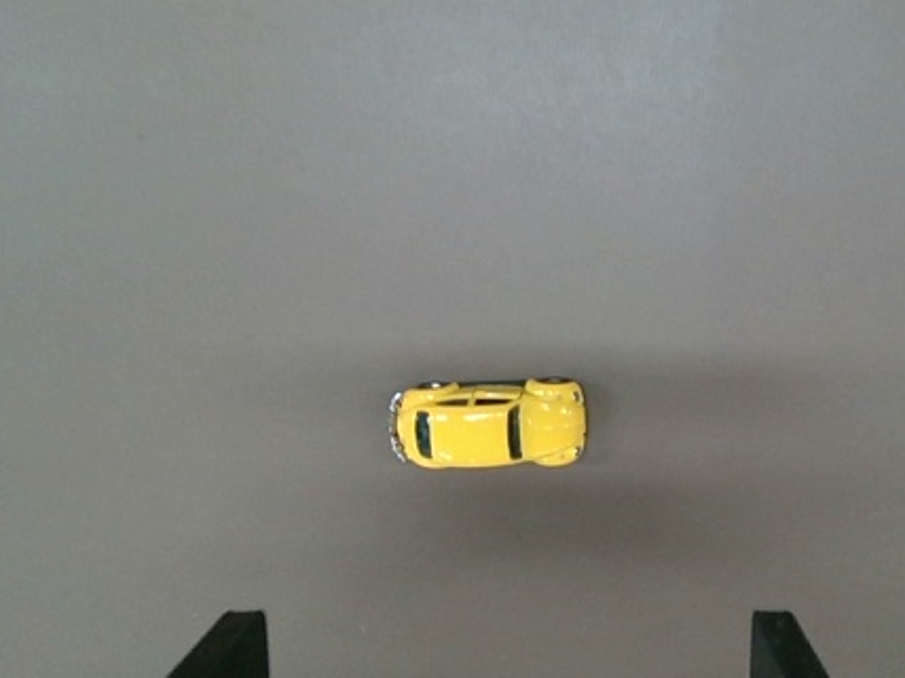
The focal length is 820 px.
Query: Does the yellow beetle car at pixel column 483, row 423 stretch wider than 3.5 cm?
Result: yes
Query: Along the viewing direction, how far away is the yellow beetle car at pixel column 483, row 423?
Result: It's 436 mm away.
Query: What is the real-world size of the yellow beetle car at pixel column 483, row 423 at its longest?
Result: Somewhere around 107 mm.
